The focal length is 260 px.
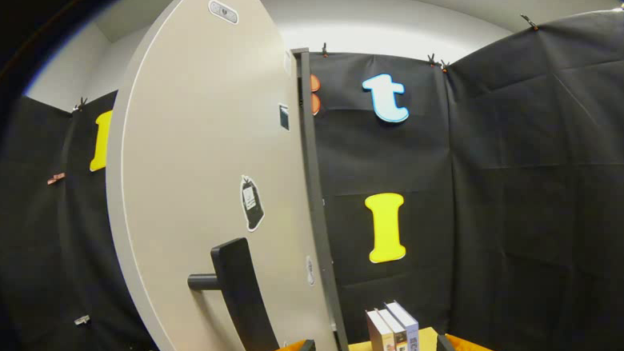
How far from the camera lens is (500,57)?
711 millimetres

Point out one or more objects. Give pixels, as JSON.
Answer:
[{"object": "black bar handle", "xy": [239, 293]}, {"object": "shoe cabinet door", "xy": [207, 173]}]

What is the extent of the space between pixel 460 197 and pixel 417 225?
223 millimetres

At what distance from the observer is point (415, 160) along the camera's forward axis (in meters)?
0.948

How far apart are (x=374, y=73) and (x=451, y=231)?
81.0 centimetres

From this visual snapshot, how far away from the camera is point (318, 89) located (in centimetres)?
97.7

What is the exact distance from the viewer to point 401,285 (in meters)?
0.875

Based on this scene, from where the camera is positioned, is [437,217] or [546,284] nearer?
[546,284]

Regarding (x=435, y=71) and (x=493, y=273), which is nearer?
(x=493, y=273)

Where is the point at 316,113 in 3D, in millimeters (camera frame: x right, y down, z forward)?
(7, -264, 959)

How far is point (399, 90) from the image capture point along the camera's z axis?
39.09 inches

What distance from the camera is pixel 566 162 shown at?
493 mm

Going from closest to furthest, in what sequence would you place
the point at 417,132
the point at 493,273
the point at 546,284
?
1. the point at 546,284
2. the point at 493,273
3. the point at 417,132

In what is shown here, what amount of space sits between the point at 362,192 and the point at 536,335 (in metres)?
0.888

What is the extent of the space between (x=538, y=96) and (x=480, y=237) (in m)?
0.651

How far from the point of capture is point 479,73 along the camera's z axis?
2.709 feet

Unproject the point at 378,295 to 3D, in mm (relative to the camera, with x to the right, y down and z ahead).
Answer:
(241, 516, 866)

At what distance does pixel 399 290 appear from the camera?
0.872 m
